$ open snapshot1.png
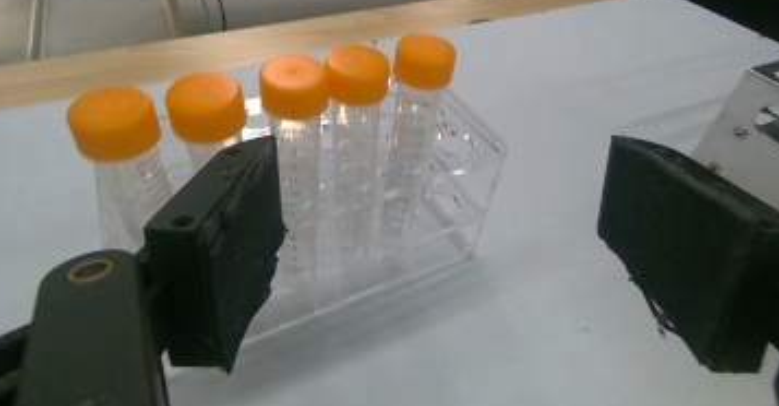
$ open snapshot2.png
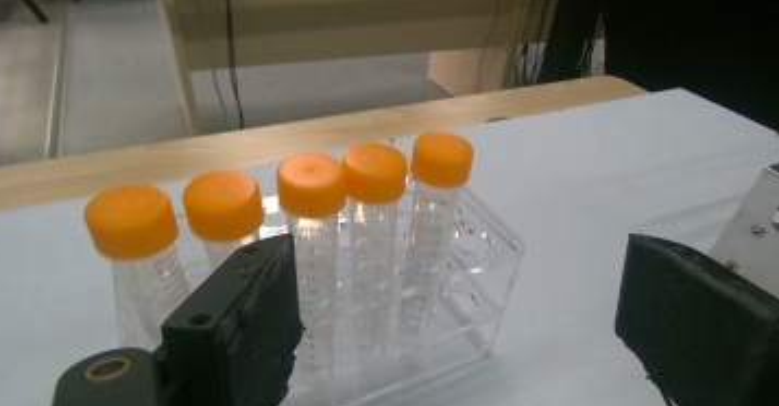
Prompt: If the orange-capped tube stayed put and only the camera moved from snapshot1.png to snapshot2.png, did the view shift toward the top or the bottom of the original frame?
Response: the top

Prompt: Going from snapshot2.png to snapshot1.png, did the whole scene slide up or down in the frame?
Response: up

